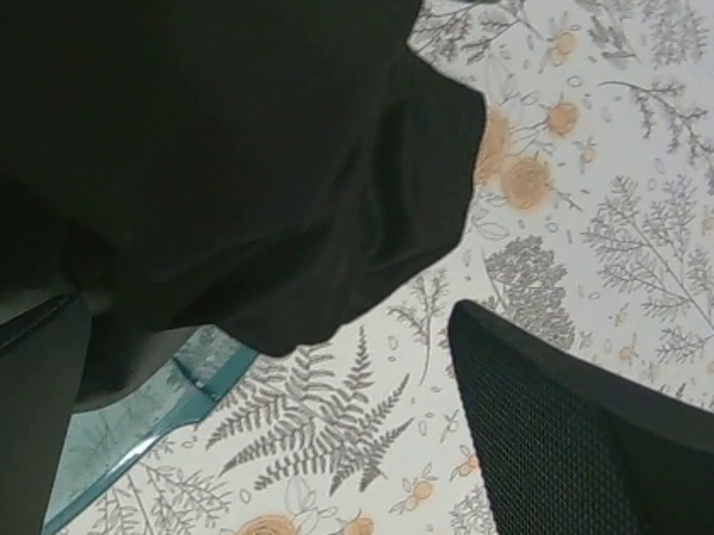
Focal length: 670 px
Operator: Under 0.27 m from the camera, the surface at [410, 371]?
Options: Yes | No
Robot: No
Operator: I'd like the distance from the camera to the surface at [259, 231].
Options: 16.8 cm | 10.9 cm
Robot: 16.8 cm
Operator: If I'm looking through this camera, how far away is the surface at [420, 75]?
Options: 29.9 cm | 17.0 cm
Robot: 29.9 cm
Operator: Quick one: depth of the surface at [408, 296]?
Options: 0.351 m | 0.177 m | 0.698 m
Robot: 0.351 m
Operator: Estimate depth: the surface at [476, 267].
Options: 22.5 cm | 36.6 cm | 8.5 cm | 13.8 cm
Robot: 36.6 cm
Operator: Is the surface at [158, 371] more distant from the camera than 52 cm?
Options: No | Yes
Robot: No
